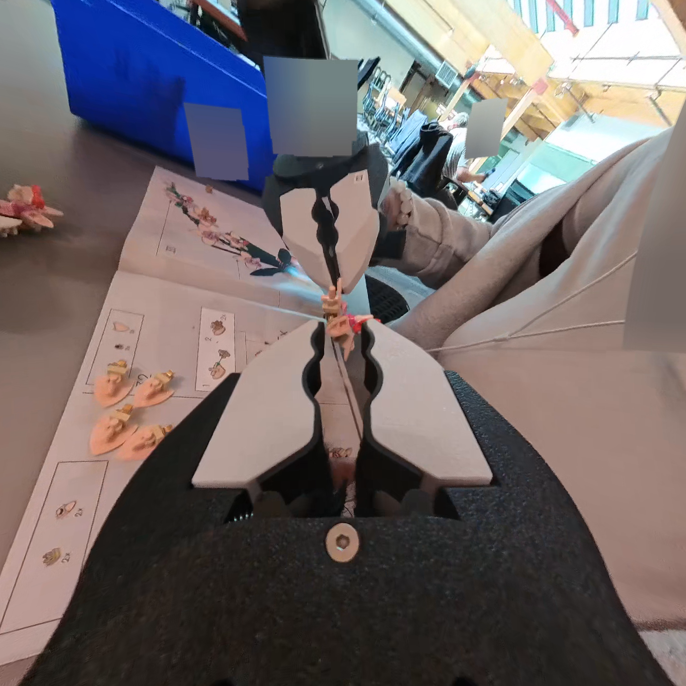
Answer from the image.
farther from camera: the small lego flower near <338, 323> than the open instruction booklet near <167, 297>? (yes/no)

No

Which is at less depth: the spot at <10, 412> or the blue bin near <148, 81>?

Looks like the spot at <10, 412>.

Order the spot at <358, 387> and the spot at <407, 251> by distance to the camera: which is closest?

The closer one is the spot at <358, 387>.

i need the depth for the spot at <81, 50>
Report lengths in centimetres.

25.7 cm from the camera.

What distance separates the small lego flower near <338, 323> from the blue bin near <148, 81> in centimetres?

The distance is about 34.0 cm.

